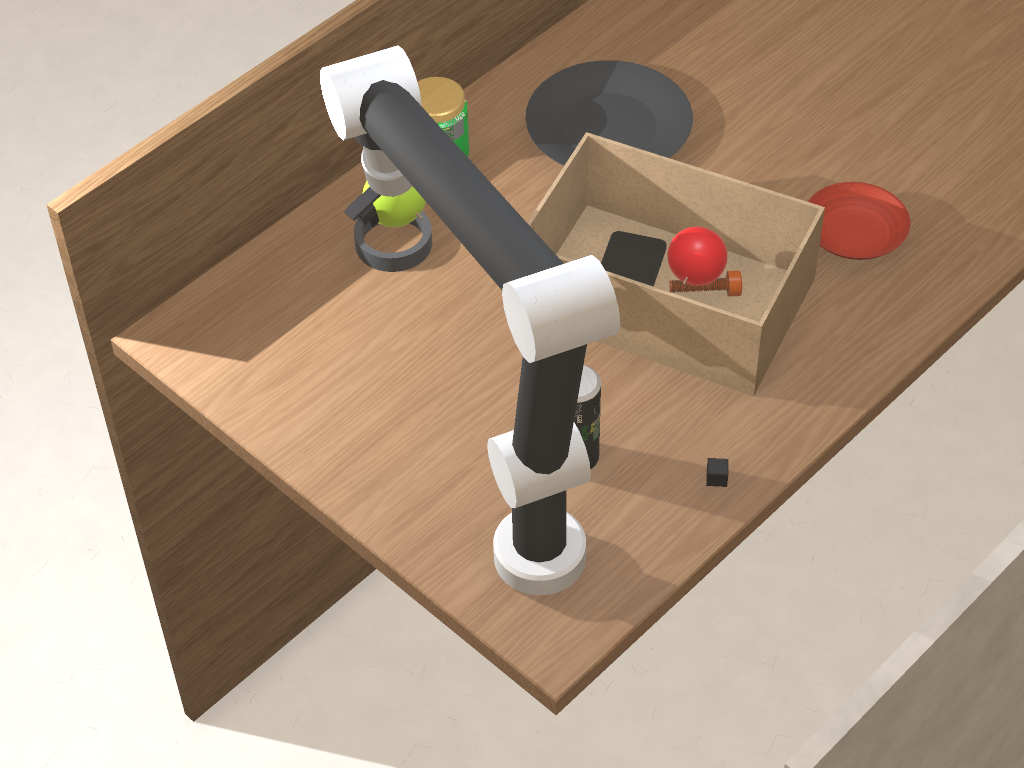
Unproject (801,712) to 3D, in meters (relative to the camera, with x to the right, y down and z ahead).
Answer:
(0.436, 0.495, 3.093)

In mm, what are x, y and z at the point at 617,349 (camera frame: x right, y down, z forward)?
(122, -40, 2380)

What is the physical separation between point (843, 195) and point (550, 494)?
0.680 m

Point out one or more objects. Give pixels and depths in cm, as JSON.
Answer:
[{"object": "bowl", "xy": [861, 220], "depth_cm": 250.0}, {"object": "block", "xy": [717, 472], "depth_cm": 223.5}]

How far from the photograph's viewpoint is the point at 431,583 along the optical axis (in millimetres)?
2176

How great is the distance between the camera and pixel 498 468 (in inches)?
81.00

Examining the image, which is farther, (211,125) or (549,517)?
(211,125)

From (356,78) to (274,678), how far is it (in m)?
1.369

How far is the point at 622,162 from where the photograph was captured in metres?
2.442

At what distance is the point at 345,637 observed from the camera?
319.2cm

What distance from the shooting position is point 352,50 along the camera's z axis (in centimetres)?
249.4

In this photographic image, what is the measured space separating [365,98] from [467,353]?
446 mm

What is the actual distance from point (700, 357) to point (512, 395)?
0.218m

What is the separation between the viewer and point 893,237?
2471mm

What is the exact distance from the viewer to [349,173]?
2572 millimetres

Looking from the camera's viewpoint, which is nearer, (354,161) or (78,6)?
(354,161)

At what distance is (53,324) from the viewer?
3.618m

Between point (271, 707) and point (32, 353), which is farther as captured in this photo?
point (32, 353)
